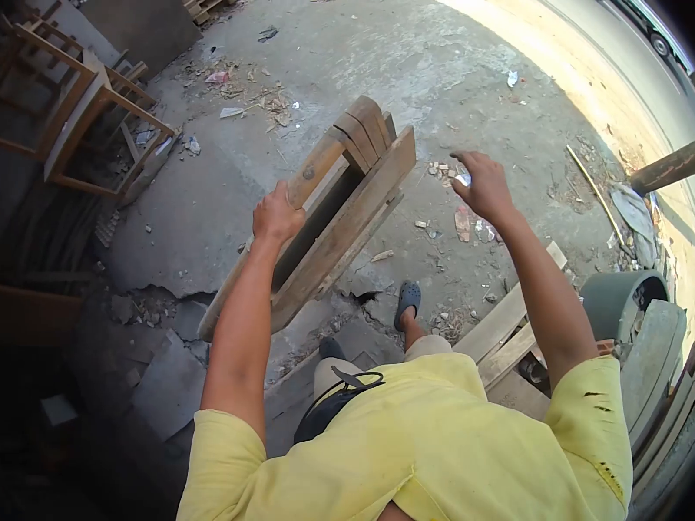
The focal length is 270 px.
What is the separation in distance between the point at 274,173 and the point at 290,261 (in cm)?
91.0

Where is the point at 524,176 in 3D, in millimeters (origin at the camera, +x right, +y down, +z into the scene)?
(1041, -488, 1279)

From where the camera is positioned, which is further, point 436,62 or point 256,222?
point 436,62

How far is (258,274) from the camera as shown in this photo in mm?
382

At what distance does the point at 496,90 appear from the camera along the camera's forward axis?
1.329 metres

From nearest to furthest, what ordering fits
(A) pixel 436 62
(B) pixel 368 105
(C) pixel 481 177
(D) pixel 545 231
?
(C) pixel 481 177, (B) pixel 368 105, (D) pixel 545 231, (A) pixel 436 62

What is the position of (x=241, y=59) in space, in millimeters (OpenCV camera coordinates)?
(-806, -1602, 1584)

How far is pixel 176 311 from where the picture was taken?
156.9cm

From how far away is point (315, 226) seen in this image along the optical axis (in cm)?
67.0

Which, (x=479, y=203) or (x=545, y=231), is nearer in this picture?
(x=479, y=203)

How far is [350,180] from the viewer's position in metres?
0.651

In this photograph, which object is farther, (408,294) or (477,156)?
(408,294)

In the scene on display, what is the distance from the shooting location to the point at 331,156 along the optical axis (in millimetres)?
467

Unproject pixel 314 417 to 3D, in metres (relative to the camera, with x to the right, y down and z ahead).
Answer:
(-0.053, 0.267, 0.402)

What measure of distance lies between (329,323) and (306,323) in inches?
4.66

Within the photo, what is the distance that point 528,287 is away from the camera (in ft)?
1.062

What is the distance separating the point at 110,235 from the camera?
1.478 metres

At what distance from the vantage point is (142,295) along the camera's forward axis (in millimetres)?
1590

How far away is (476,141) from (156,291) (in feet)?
7.587

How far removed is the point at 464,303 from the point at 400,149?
37.22 inches

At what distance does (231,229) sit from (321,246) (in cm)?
93.7

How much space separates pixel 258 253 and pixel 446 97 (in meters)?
1.534

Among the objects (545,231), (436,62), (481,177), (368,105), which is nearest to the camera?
(481,177)
